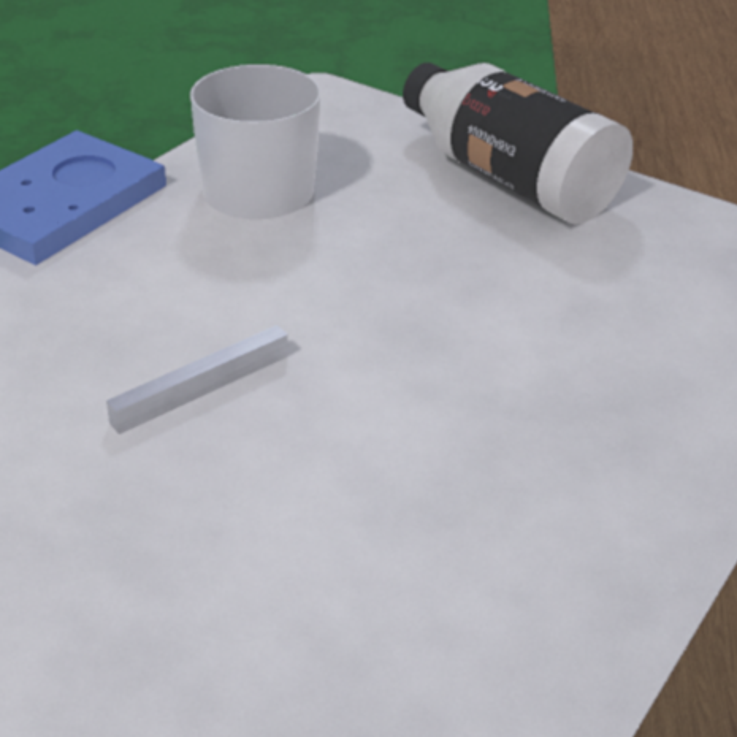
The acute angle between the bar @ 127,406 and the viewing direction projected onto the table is 49°.
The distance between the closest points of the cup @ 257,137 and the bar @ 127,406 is 110mm.
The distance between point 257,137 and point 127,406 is 175mm.
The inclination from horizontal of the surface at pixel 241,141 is 88°.
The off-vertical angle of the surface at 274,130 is 1°.
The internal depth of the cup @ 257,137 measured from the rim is 58mm.
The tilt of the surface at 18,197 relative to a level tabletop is 0°.
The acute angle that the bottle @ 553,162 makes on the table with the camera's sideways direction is 49°.
